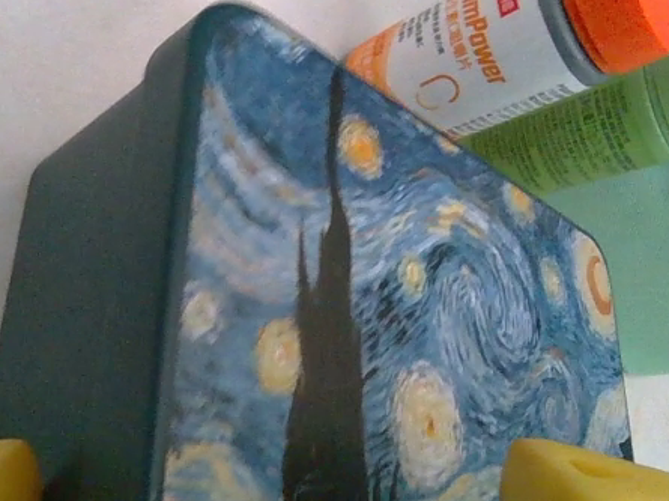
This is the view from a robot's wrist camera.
Prompt: Which of the green-capped bottle seen at column 668, row 110 or the orange-capped bottle seen at column 575, row 12 is nearest the gripper's fingertips?
Options: the green-capped bottle | the orange-capped bottle
Response: the orange-capped bottle

